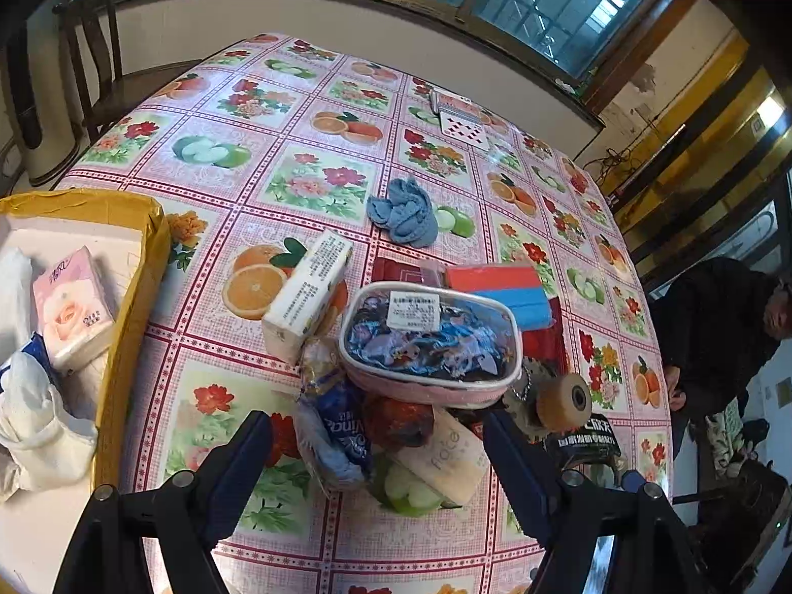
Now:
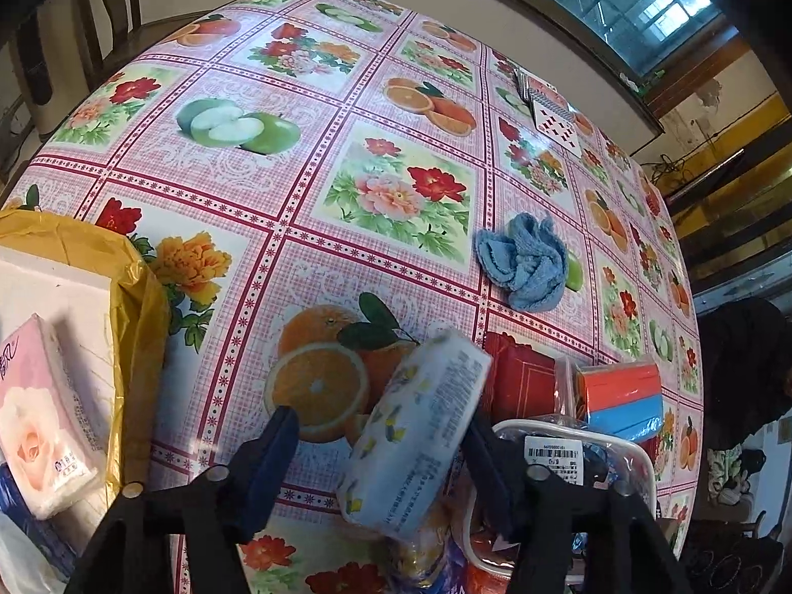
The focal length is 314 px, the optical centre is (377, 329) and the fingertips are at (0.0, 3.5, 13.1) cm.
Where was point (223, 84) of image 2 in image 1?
[201, 126]
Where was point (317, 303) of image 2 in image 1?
[257, 244]
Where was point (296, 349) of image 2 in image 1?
[244, 267]
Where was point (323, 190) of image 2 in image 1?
[264, 185]
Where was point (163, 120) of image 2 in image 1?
[163, 149]
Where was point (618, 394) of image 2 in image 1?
[488, 283]
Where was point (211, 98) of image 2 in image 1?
[194, 135]
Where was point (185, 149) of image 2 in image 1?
[179, 166]
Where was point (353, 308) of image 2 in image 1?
[280, 246]
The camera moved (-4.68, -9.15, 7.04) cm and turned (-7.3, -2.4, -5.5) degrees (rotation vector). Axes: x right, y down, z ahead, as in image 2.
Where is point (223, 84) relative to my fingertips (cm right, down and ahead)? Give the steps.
Same point in image 1: (201, 126)
Lens distortion: too large to triangulate
Depth ≈ 15.4 cm
Right of the camera ≈ -11.1 cm
Down from the camera ≈ -17.8 cm
Offset = (right, down, depth) − fingertips = (-11.1, -17.8, 15.4) − (0.0, 3.5, 13.1) = (-11.1, -21.3, 2.3) cm
Would the fingertips close on that exact spot? no
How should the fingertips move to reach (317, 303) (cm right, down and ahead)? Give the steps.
Same point in image 1: (257, 244)
Lens distortion: too large to triangulate
Depth ≈ 14.9 cm
Right of the camera = (x − centre x) × depth / focal length = (317 − 377) × 14.9 / 314 = -2.8 cm
Down from the camera = (y − centre y) × depth / focal length = (303 − 329) × 14.9 / 314 = -1.2 cm
Offset = (right, down, depth) − fingertips = (-2.8, -1.2, 14.9) − (0.0, 3.5, 13.1) = (-2.8, -4.7, 1.8) cm
Would the fingertips close on that exact spot? no
